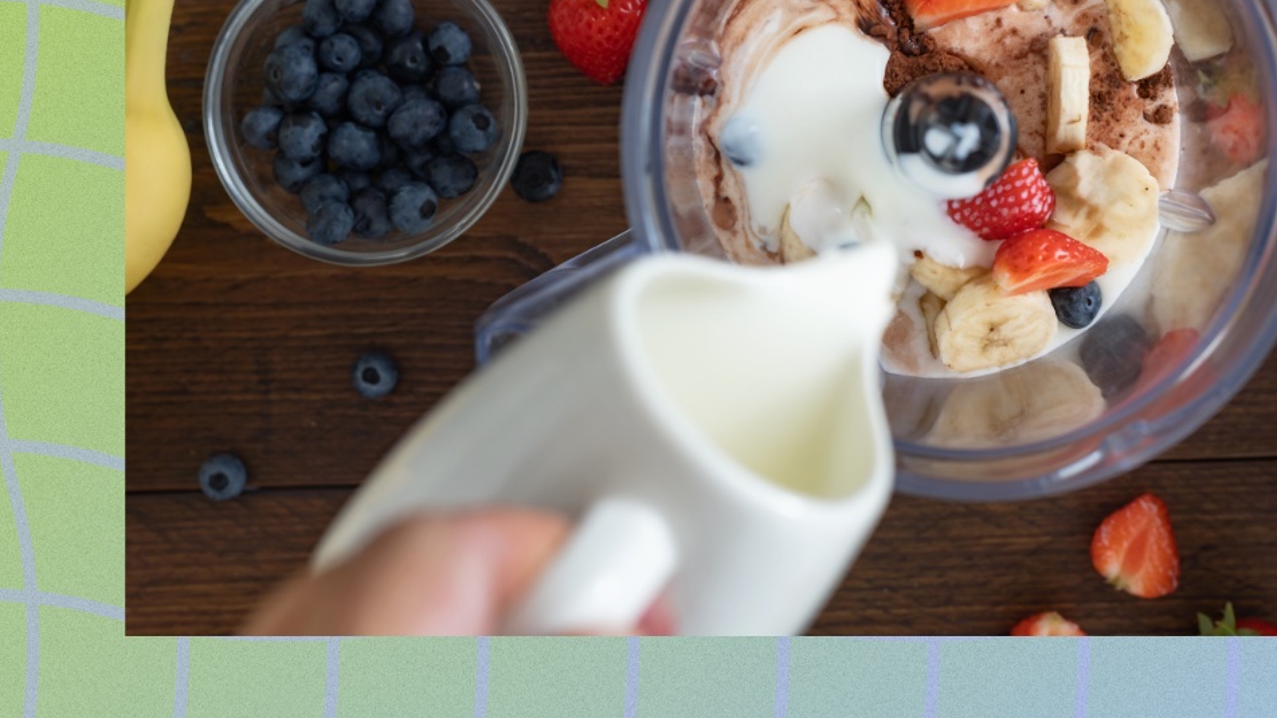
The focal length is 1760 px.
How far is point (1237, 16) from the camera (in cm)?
46.8
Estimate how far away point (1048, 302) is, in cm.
47.6
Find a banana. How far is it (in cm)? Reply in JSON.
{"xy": [148, 87], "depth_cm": 51.2}
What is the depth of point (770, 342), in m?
0.380
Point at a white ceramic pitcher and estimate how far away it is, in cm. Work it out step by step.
Location: (672, 443)
Endpoints: (328, 530), (878, 391)
Span in the image = sqrt((878 - 328)^2 + (530 - 391)^2) = 567 px
Actual span: about 11.8 cm
Depth = focal length * actual span / span in the image = 1760 * 11.8 / 567 = 36.6 cm
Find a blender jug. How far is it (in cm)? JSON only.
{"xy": [1219, 18], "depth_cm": 47.6}
